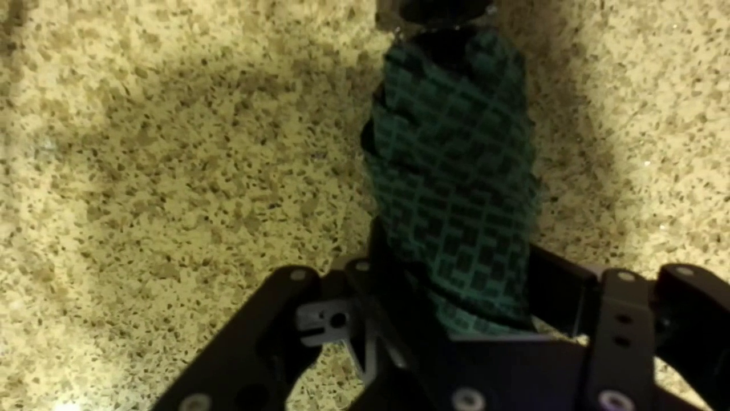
**How much is the distance from the surface at (x=310, y=321) to the surface at (x=401, y=220)?
1: 4cm
2: 2cm
3: 3cm**
1

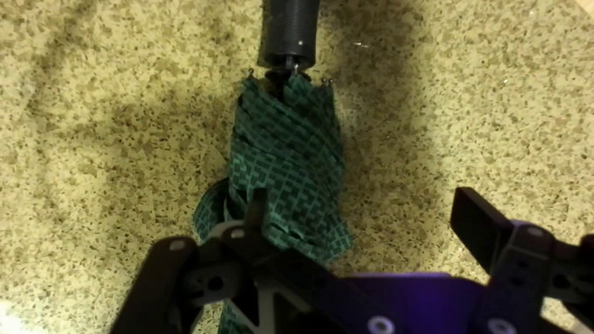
**How much is the distance from the surface at (x=41, y=48) to the surface at (x=183, y=206)?
1: 14cm
2: 29cm
3: 58cm**
1

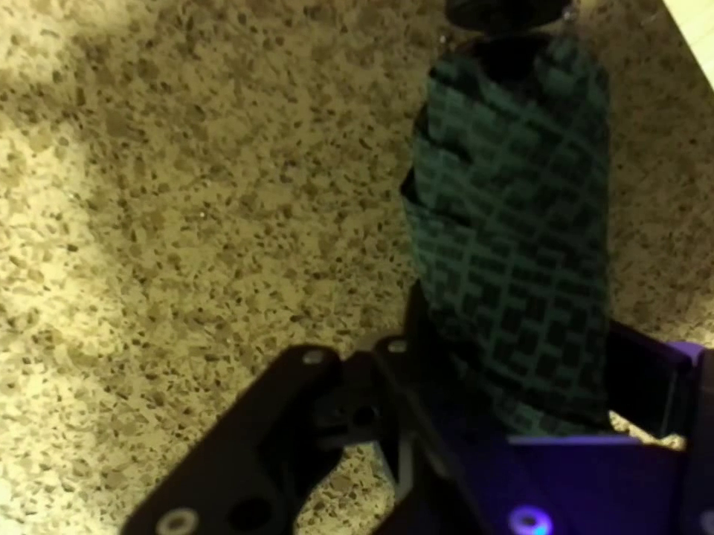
**How much is the distance from the surface at (x=640, y=192) to the surface at (x=177, y=302)?
1: 16cm
2: 27cm**
1

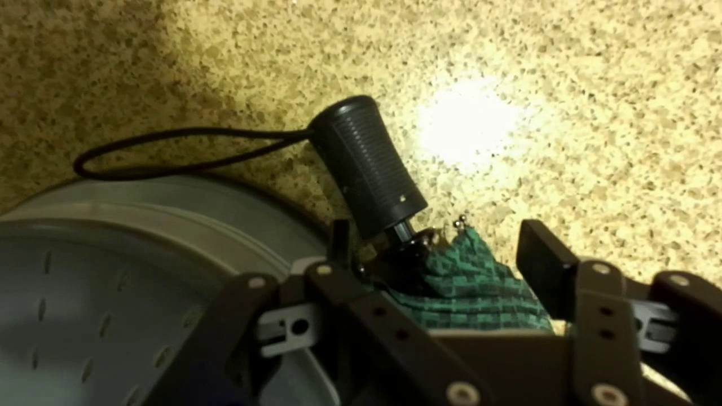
**How much is the distance from the surface at (x=102, y=44) to the surface at (x=544, y=362)?
1: 11cm
2: 25cm**
2

